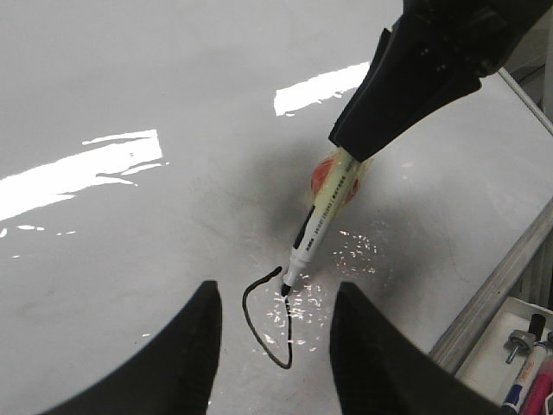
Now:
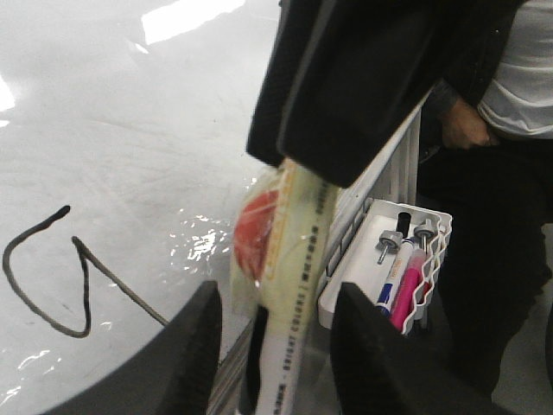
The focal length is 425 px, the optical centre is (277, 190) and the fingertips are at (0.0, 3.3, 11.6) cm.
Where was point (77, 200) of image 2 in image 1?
[286, 263]
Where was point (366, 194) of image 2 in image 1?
[507, 292]
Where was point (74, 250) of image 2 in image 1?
[283, 301]
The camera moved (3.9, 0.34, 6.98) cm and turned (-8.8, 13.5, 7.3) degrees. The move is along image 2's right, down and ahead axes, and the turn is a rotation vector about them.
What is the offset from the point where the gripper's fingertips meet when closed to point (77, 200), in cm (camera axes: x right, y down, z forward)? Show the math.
Match in image 1: (286, 263)
Lens distortion: small
Corrected for the turn = (286, 263) rotated by (8.8, -13.5, -7.3) degrees = (190, 202)
Shift in x = 190 − 77 = 113 px
Pixels from centre = 190 − 277 = -87 px
Depth = (focal length × move right − pixels from centre × move ahead) ÷ shift = (425 × 3.9 − (-87) × 6.98) ÷ 113 = (1657.5 − (-607.26)) ÷ 113 = 2264.76 ÷ 113 = 20.0 cm
Right of the camera = (x − centre x) × depth ÷ focal length = (77 − 277) × 20.0 ÷ 425 = -9.4 cm
Down from the camera = (y − centre y) × depth ÷ focal length = (200 − 190) × 20.0 ÷ 425 = 0.5 cm
From the fingertips = (right, down, depth) − fingertips = (-9.4, 0.5, 20.0) − (0.0, 3.3, 11.6) = (-9.4, -2.8, 8.4) cm
If I closed now, would that point be between the fingertips? no
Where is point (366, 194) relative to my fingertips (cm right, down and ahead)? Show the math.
Match in image 1: (507, 292)
Lens distortion: small, but the parallax is too slight for a reliable depth
Depth by eye ≈ 34.0 cm
Right of the camera = (x − centre x) × depth ÷ focal length = (366 − 277) × 34.0 ÷ 425 = 7.1 cm
Down from the camera = (y − centre y) × depth ÷ focal length = (194 − 190) × 34.0 ÷ 425 = 0.3 cm
From the fingertips = (right, down, depth) − fingertips = (7.1, 0.3, 34.0) − (0.0, 3.3, 11.6) = (7.1, -3.0, 22.4) cm
If I closed now, would that point be between the fingertips? no
